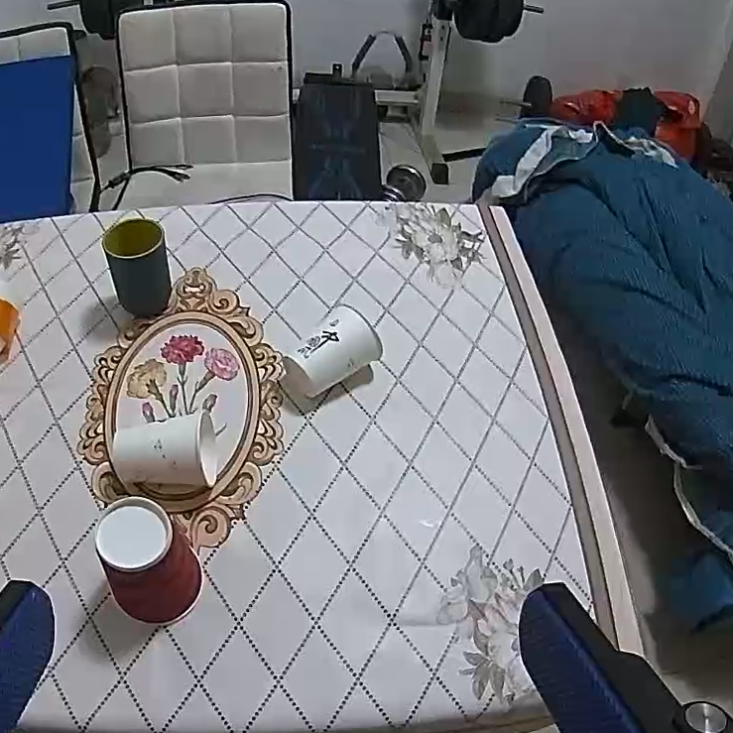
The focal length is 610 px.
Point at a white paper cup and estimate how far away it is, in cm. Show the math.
Location: (340, 346)
Opposite edges: (285, 376), (371, 325)
Span in pixels = √((371 - 285)² + (376 - 325)²) = 100 px
Real span ≈ 10.5 cm
Distance = focal length × real span / span in pixels = 610 × 10.5 / 100 = 64.0 cm
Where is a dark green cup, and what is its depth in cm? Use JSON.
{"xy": [137, 247], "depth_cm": 67.8}
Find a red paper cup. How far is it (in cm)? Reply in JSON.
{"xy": [148, 560], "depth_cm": 44.5}
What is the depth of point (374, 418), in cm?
64.9
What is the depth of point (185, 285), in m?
0.76
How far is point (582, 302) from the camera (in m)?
1.40
